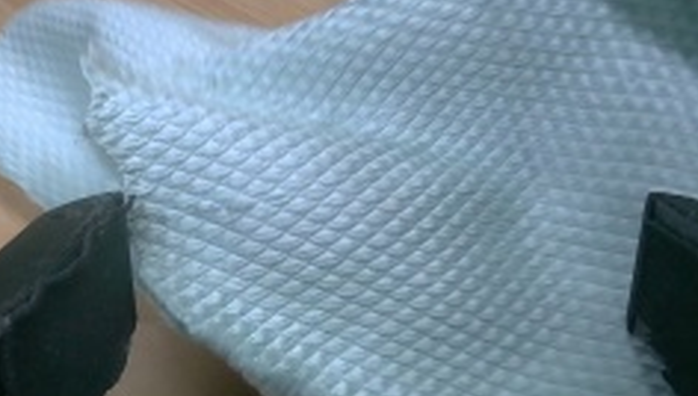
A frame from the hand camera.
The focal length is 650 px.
**Find the depth of the cloth at (x=445, y=175).**
Approximately 0.109 metres.

**Estimate the camera's range to the spot at (x=158, y=270).**
I'd say 0.100 metres.

**the depth at the spot at (x=96, y=69)?**
The camera is 0.122 metres from the spot at (x=96, y=69).

**What's the z-distance of the spot at (x=326, y=255) from the camera?**
0.100 metres.

**which one closer to camera, the spot at (x=397, y=332) or the spot at (x=39, y=152)?**
The spot at (x=397, y=332), by the look of it.

